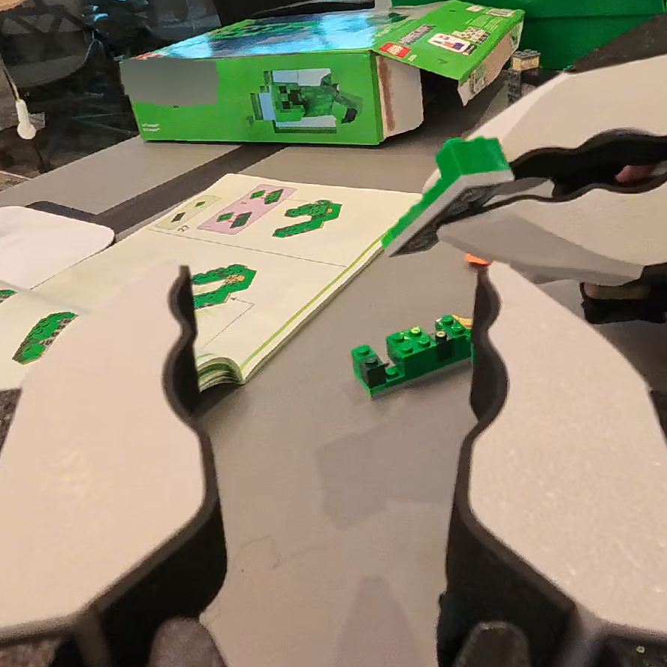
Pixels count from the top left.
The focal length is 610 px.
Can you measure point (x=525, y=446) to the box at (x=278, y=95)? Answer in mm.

~484 millimeters

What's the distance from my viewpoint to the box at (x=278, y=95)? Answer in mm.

~508 millimeters

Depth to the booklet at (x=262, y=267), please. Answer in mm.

~354 millimeters

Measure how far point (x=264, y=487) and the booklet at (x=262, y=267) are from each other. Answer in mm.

~164 millimeters

